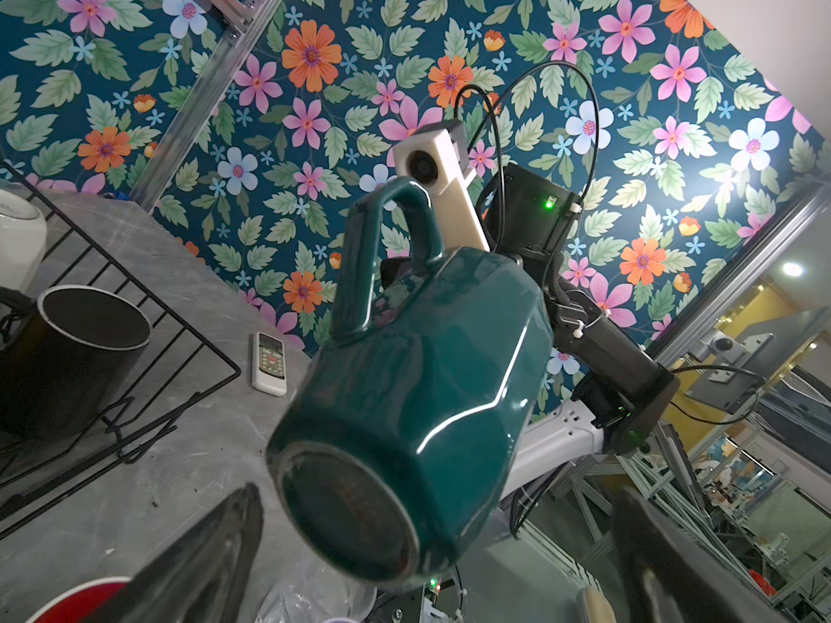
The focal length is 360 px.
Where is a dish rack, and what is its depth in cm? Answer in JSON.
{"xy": [15, 489], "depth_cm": 29.1}
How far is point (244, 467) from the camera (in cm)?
45.1
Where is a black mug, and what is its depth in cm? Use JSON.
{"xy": [77, 346], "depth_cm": 28.1}
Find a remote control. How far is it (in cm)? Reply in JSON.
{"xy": [268, 346], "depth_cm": 64.6}
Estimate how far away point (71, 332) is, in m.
0.286
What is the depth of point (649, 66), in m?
0.668
